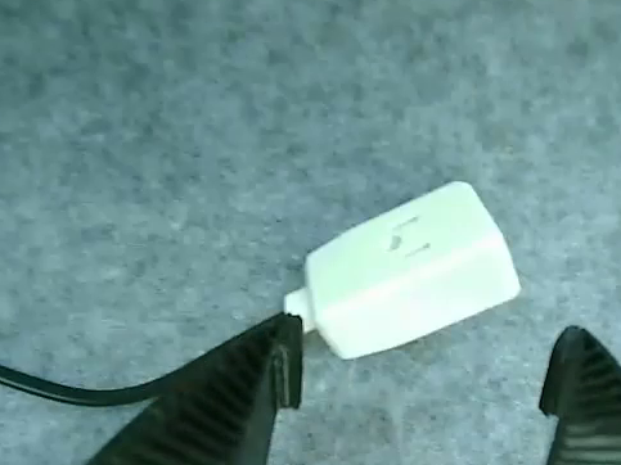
So is point 601,96 further from the camera than 3 in, would you say? -> yes
whats closer to the camera the thin black lead at 97,397 or point 401,102 -> point 401,102
How far is it from the thin black lead at 97,397 over to point 241,67 in inches? Roughly is fine. -> approx. 4 in
Tell me how far into the scene point 241,67 sits, measured from the camera. I need it in inches. Roughly is fine. -> approx. 6 in
What distance is point 144,170 from the camera at in inches? Roughly is fine. -> approx. 6 in
